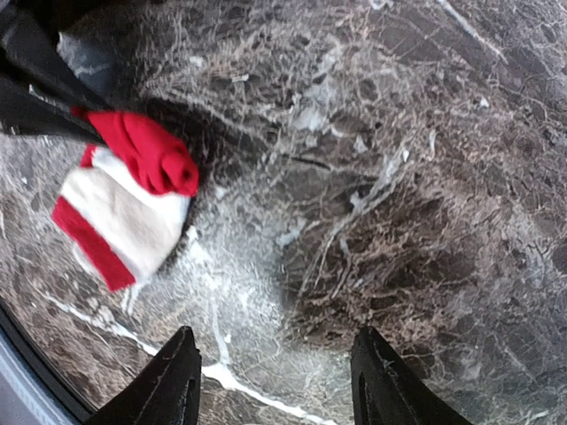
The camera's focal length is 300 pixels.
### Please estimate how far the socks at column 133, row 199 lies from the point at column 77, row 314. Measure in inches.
4.4

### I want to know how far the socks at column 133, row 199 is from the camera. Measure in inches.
5.4

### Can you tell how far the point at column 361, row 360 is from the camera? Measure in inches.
3.3

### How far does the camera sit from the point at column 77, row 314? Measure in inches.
6.9

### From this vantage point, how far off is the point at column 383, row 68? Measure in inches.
4.5

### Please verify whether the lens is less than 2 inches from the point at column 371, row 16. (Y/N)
N

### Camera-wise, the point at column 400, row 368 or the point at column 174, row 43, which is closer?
point at column 400, row 368

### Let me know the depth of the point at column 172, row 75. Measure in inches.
5.7

